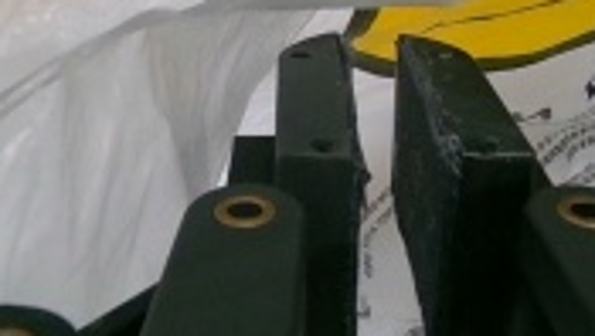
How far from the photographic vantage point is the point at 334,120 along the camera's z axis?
0.287 feet

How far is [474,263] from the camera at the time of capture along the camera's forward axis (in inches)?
3.25

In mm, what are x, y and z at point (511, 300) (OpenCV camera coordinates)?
(24, 14, 83)

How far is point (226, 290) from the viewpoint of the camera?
0.215 feet

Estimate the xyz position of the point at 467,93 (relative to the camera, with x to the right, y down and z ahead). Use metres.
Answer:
(0.021, -0.009, 0.091)

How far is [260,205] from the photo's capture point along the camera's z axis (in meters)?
0.076

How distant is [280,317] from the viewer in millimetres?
63

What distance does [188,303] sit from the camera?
2.51 inches

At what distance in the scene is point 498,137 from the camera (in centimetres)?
8.1

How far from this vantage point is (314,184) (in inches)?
3.20

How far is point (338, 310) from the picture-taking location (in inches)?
3.32
